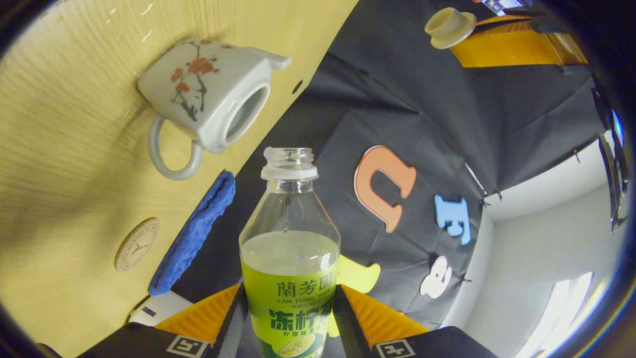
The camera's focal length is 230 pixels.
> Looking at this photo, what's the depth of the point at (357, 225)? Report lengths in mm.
791mm or so.
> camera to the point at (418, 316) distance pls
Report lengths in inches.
Depth: 32.8in.
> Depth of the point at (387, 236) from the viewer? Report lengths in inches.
Estimated at 33.2in.
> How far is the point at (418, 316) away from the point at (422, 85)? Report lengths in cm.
The distance is about 121.1cm.
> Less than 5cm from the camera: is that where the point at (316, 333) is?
no
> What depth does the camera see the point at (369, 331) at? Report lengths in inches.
It's roughly 3.0in from the lens.
